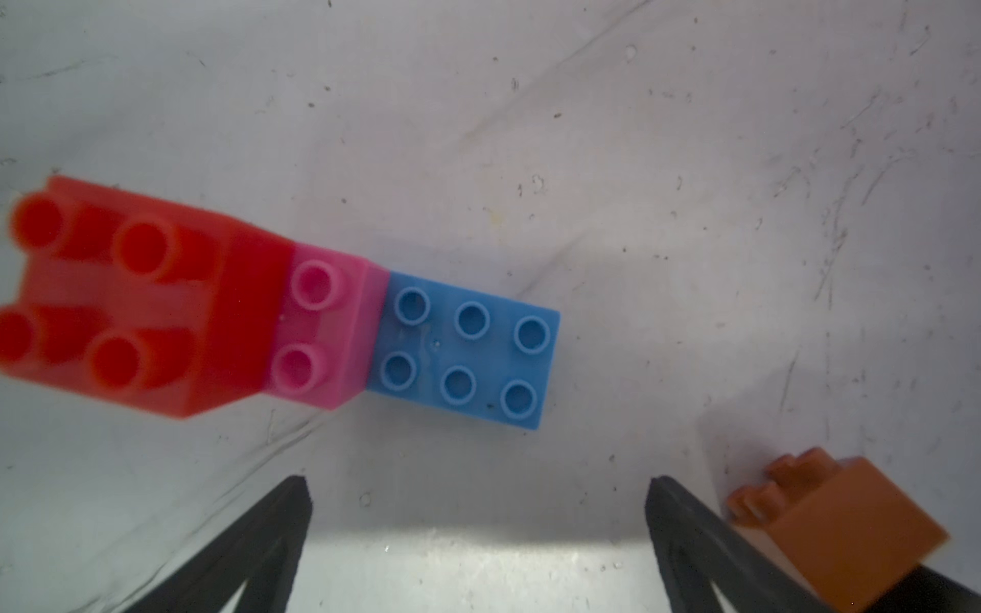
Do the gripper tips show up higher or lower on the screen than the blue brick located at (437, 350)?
lower
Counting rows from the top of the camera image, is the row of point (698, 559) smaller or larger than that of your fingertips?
larger
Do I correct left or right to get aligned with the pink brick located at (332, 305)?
left
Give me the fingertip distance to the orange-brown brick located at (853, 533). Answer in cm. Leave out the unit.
8.9
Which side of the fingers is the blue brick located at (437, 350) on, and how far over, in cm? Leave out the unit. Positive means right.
-1.2
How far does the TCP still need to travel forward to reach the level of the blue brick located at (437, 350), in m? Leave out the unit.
0.015
